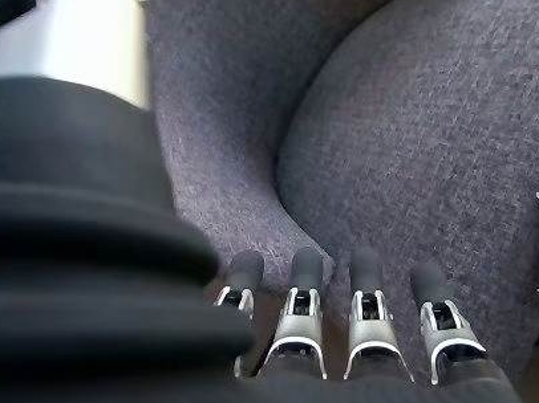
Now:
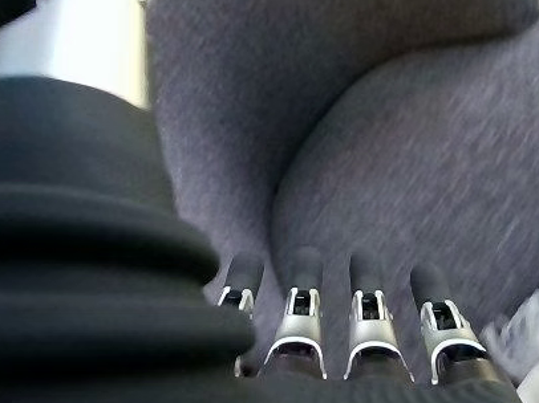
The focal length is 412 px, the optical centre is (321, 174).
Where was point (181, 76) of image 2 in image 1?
[166, 51]
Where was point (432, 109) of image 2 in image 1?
[432, 34]
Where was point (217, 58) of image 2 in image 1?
[200, 31]
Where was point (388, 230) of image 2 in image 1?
[414, 144]
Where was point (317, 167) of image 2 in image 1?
[319, 123]
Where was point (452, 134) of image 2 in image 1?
[459, 46]
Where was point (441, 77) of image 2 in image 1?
[433, 7]
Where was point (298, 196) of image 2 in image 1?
[304, 154]
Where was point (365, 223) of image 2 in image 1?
[388, 147]
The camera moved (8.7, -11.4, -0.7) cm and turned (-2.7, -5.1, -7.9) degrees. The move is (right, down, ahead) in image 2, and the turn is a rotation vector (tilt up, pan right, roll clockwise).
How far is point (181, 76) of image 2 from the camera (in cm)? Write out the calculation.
Match in image 1: (166, 51)
Lens distortion: small
Corrected for the turn = (166, 51) rotated by (2.7, 5.1, 7.9) degrees = (224, 16)
Parallax in y = 16 - 76 = -60 px
Pixels from centre = 16 - 174 = -158 px
Depth = (focal length * move down - pixels from centre * move ahead) / parallax = (412 * (-11.4) - (-158) * (-0.7)) / (-60) = (-4696.8 - 110.6) / (-60) = -4807.4 / (-60) = 80.1 cm
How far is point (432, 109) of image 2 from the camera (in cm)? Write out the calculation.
Match in image 1: (432, 34)
Lens distortion: small
Corrected for the turn = (432, 34) rotated by (2.7, 5.1, 7.9) degrees = (495, 27)
Parallax in y = 27 - 109 = -82 px
Pixels from centre = 27 - 174 = -147 px
Depth = (focal length * move down - pixels from centre * move ahead) / parallax = (412 * (-11.4) - (-147) * (-0.7)) / (-82) = (-4696.8 - 102.9) / (-82) = -4799.7 / (-82) = 58.5 cm
